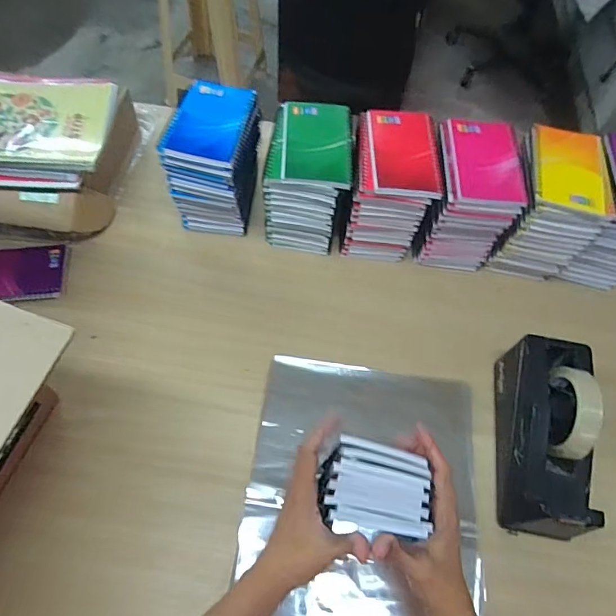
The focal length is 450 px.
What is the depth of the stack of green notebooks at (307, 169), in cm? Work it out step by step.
Edges: (321, 103), (295, 249)
Real size ≈ 20.1 cm
Apparent size = √((321 − 295)² + (249 − 103)²) = 148 px
Distance = focal length × real size ÷ apparent size = 450 × 20.1 ÷ 148 = 61.1 cm
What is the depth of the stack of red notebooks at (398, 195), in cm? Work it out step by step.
Edges: (407, 111), (386, 261)
Real size ≈ 20.7 cm
Apparent size = √((407 − 386)² + (261 − 111)²) = 151 px
Distance = focal length × real size ÷ apparent size = 450 × 20.7 ÷ 151 = 61.7 cm
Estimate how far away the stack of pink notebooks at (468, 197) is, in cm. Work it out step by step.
Edges: (491, 122), (463, 270)
Real size ≈ 20.5 cm
Apparent size = √((491 − 463)² + (270 − 122)²) = 151 px
Distance = focal length × real size ÷ apparent size = 450 × 20.5 ÷ 151 = 61.1 cm
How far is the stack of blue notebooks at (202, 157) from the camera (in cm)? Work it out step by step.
Edges: (208, 82), (208, 232)
Real size ≈ 20.5 cm
Apparent size = 232 − 82 = 150 px
Distance = focal length × real size ÷ apparent size = 450 × 20.5 ÷ 150 = 61.5 cm
